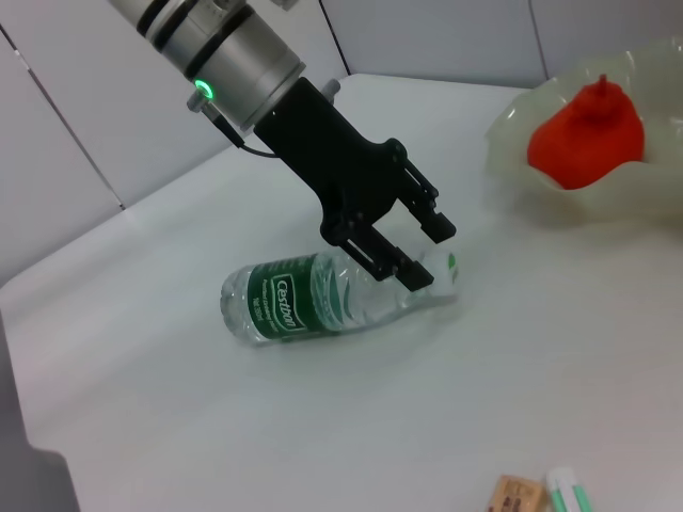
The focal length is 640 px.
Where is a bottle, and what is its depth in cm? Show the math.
Position in the image: (321, 304)
Edges: (220, 307), (457, 275)
Size in the image = √((457 − 220)² + (307 − 275)²) = 239 px
Physical size ≈ 17.8 cm
Depth = focal length × physical size ÷ size in the image = 640 × 17.8 ÷ 239 = 47.7 cm
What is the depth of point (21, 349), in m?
0.670
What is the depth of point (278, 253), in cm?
63.1
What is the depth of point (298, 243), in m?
0.630
